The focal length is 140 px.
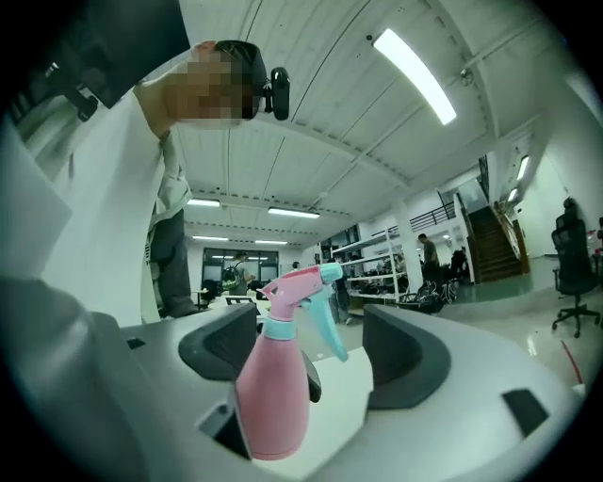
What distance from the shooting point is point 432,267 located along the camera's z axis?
1.93 meters

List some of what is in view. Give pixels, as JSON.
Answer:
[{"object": "bottle", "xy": [272, 400]}]
